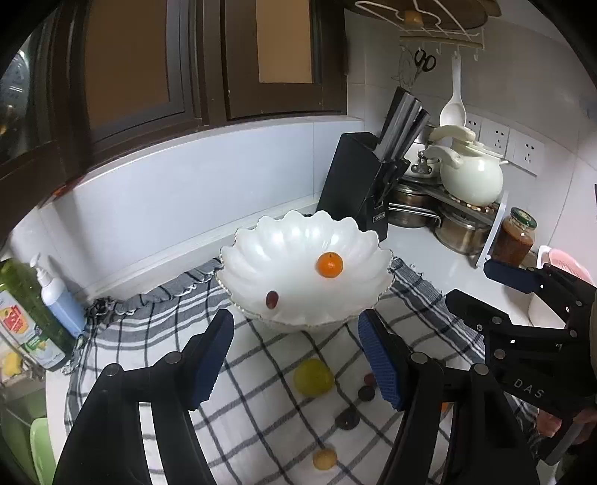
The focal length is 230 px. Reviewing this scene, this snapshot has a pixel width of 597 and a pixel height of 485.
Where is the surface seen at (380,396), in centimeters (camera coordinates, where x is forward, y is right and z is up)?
(23.8, 10.8, -18.2)

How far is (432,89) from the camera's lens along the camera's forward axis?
1.263 ft

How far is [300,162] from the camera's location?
19.59 inches

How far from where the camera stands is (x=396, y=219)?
0.547 m

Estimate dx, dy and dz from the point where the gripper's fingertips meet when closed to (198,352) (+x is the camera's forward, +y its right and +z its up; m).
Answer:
(-0.054, -0.037, -0.003)

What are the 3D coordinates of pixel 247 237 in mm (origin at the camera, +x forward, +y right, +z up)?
(430, -91, 31)

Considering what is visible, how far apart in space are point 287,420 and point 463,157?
0.530 m

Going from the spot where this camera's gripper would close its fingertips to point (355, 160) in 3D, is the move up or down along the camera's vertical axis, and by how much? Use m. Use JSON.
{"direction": "up", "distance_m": 0.206}

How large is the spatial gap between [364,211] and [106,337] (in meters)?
0.549

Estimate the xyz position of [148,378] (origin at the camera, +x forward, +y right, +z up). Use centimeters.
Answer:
(6.3, -5.5, -4.7)

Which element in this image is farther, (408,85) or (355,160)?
(408,85)

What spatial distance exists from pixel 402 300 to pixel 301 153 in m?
0.375

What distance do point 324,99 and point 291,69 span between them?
0.407 ft

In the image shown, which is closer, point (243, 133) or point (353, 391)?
point (353, 391)

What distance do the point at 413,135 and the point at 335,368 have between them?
400mm

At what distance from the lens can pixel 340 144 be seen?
403 mm

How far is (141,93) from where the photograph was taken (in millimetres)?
323

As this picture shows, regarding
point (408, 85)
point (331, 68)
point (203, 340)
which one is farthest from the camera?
point (331, 68)

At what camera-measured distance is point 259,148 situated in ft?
1.384

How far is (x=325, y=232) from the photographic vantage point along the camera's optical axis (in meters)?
0.468

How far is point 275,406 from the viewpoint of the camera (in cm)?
23.7

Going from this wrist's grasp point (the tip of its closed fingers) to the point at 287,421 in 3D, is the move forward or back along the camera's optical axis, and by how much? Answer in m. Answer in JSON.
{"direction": "forward", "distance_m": 0.091}

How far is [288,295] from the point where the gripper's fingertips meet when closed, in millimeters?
250

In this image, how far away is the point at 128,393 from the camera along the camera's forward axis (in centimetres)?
5.4

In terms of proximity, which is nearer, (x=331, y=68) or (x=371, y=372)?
(x=371, y=372)

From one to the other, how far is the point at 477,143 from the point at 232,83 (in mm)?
527

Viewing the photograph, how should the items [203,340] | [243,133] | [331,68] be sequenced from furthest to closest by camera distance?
[331,68] > [243,133] > [203,340]
